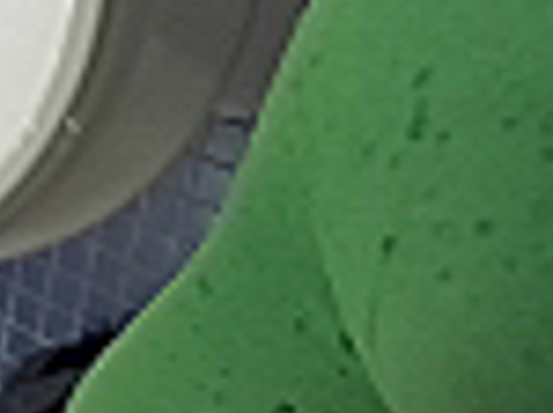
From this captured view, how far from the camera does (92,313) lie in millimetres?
845

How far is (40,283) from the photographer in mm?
875

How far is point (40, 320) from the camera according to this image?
34.90 inches

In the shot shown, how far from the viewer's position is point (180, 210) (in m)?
0.76

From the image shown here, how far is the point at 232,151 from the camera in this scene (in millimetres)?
722

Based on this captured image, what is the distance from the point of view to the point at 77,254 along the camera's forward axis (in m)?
0.84

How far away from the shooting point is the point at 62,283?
2.815ft
